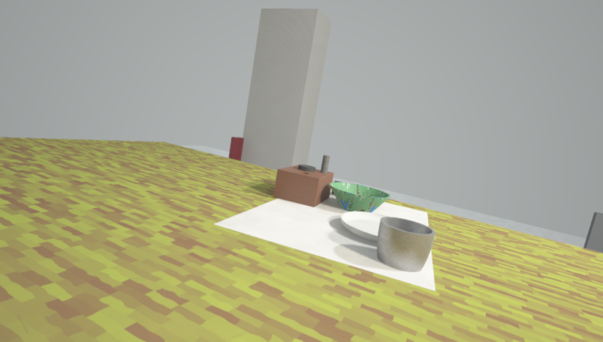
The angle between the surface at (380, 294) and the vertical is 90°.
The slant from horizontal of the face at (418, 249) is 86°.
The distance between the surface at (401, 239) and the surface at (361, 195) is 22.3 cm.
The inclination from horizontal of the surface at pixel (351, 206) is 53°.
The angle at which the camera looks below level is 8°.
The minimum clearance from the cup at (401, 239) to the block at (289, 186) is 20.3 cm.
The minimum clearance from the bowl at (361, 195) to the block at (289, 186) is 0.8 cm.
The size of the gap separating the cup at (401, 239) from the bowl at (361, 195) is 15.8 cm.
